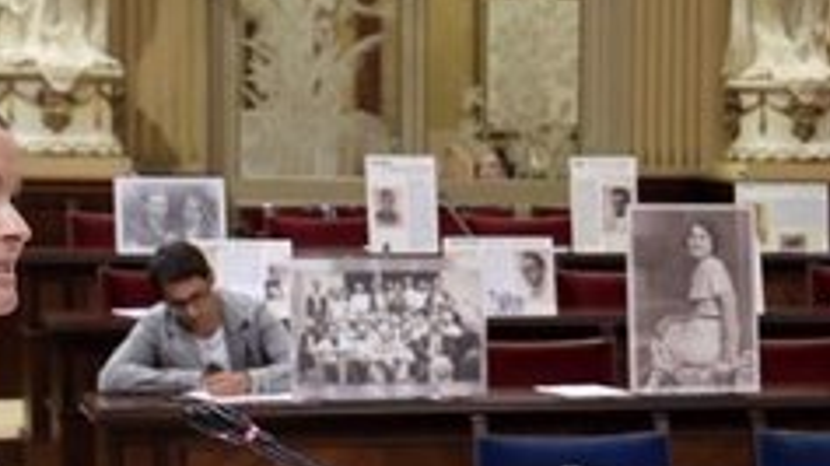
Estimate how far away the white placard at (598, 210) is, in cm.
1050.0
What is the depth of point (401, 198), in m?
9.695
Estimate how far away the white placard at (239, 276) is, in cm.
779.7
